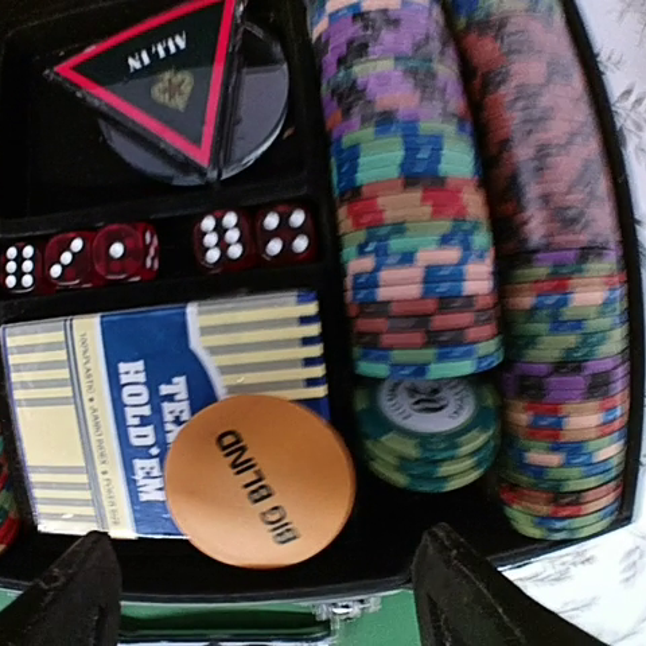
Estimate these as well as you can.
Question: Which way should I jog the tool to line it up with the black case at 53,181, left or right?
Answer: Left, judging by the image.

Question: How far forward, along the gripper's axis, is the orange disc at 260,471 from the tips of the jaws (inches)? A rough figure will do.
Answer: Close to 1 inch.

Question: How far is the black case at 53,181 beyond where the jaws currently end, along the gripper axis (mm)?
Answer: Close to 82 millimeters.

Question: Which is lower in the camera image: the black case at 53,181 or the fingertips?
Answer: The fingertips are lower in the camera image.

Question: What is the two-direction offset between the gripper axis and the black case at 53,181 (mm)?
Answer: Move 70 millimeters to the left and 71 millimeters up.

